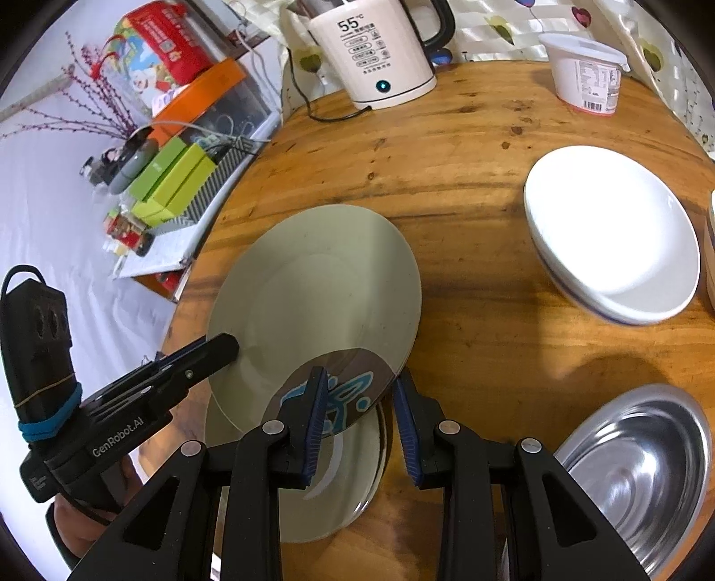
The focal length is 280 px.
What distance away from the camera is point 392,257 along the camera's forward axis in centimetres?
14.0

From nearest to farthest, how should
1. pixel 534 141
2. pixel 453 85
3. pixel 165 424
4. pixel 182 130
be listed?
1. pixel 165 424
2. pixel 534 141
3. pixel 453 85
4. pixel 182 130

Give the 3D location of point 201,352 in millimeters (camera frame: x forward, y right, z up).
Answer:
(143, -92, -29)

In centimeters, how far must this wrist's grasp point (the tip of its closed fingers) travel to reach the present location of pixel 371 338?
2.1

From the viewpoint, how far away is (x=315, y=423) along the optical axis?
84mm

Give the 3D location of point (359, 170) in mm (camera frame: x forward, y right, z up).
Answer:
(275, 3, 145)

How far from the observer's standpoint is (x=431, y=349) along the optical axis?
164 millimetres

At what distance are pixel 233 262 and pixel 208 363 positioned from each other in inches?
7.66

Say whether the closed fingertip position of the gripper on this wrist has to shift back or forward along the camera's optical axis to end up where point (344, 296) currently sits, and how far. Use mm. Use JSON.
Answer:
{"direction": "forward", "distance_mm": 25}

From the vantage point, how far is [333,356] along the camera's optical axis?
140mm

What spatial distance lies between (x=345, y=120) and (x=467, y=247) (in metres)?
0.314

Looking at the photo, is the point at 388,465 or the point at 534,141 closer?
the point at 388,465

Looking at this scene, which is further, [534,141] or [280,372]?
[534,141]

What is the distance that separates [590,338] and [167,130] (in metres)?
0.809

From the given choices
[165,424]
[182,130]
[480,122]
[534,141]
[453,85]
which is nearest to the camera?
[165,424]

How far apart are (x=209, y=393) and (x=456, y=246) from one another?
0.851ft

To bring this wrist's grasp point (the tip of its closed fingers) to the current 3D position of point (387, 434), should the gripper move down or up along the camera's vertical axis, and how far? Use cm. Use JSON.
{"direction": "down", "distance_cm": 4.2}

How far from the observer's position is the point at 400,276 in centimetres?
13.2

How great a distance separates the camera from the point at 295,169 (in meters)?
0.342

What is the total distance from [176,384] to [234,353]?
47mm

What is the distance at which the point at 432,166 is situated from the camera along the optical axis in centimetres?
23.3

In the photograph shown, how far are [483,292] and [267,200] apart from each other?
0.968ft

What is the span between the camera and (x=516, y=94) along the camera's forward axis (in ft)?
0.773

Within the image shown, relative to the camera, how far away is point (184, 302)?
1.081ft

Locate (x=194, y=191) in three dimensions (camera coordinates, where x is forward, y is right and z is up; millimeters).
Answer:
(449, -325, 224)

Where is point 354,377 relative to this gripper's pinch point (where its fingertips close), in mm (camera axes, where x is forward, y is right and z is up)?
(-6, -2, 3)

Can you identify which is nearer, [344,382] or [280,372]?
[344,382]
